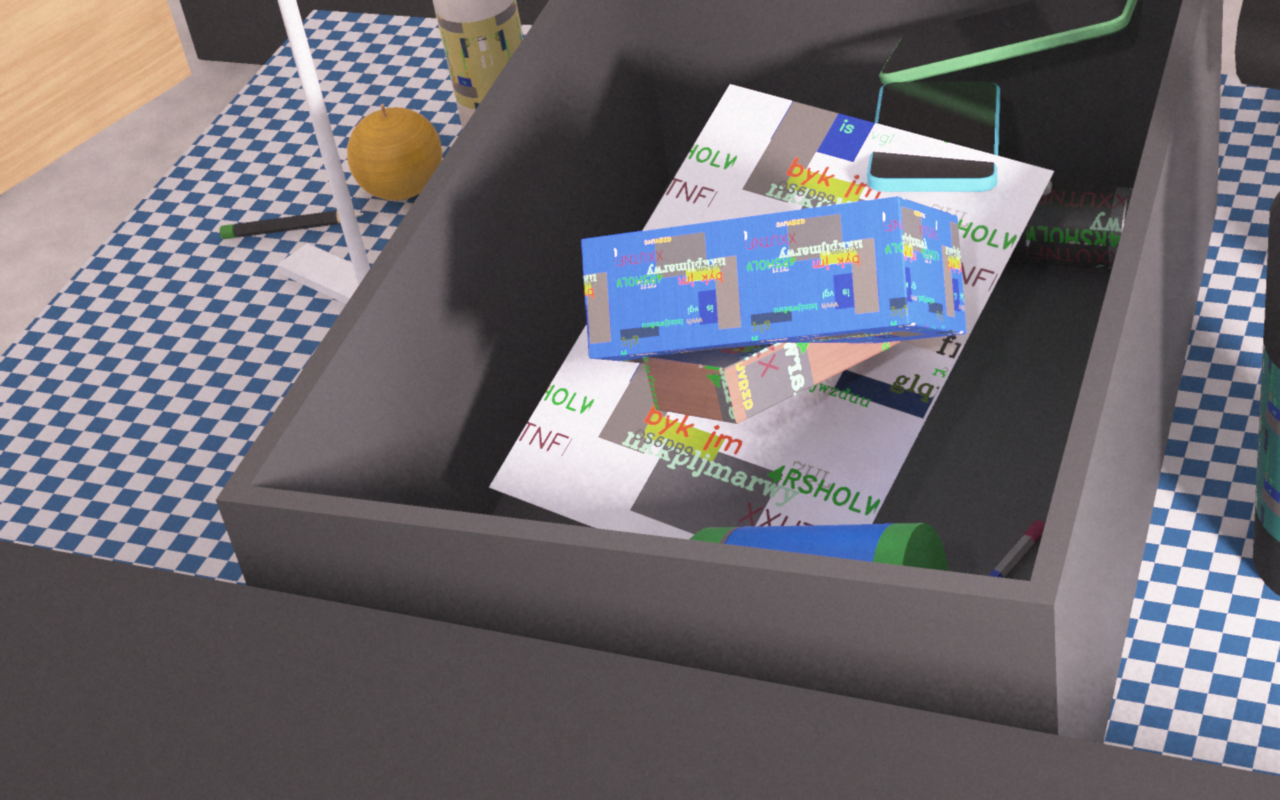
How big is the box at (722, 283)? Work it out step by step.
True size ≈ 19.0 cm
Opposite edges: (585, 295), (960, 263)
Size in the image = sqrt((960 - 585)^2 + (295 - 263)^2) = 376 px
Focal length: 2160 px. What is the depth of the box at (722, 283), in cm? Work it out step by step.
Distance from the camera = focal length * true size / size in the image = 2160 * 19.0 / 376 = 109.1 cm
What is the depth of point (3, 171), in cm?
124.1
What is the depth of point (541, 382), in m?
1.380
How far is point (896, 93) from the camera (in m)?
1.332
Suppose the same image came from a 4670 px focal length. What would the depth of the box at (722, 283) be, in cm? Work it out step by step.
Distance from the camera = focal length * true size / size in the image = 4670 * 19.0 / 376 = 236.0 cm
